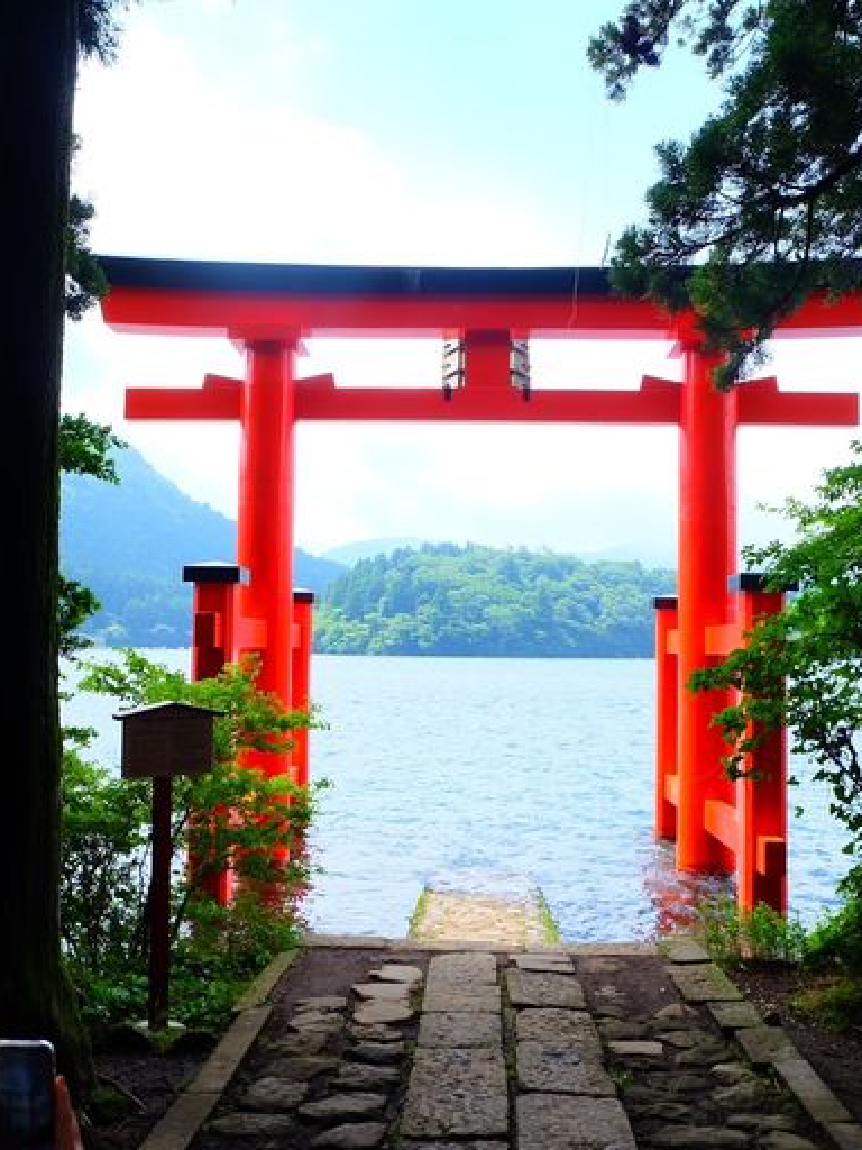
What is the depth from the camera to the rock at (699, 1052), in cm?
416.4
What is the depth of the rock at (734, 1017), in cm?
458.6
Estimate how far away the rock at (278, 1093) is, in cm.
368.6
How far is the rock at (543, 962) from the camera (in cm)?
557.4
